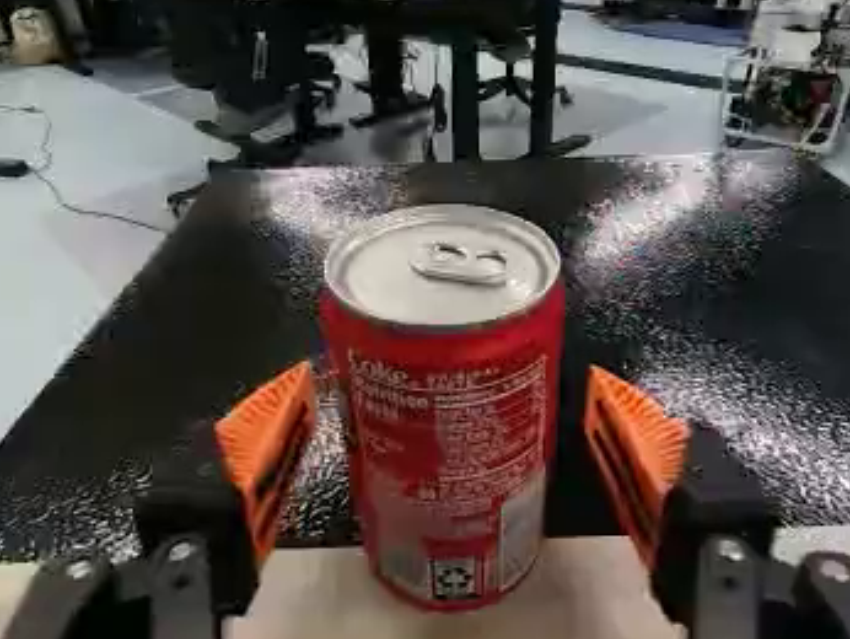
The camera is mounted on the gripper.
At its longest, the red can measures roughly 111 mm.
The depth of the red can is 121 mm.
Width-wise, the red can comes in at 49 mm.
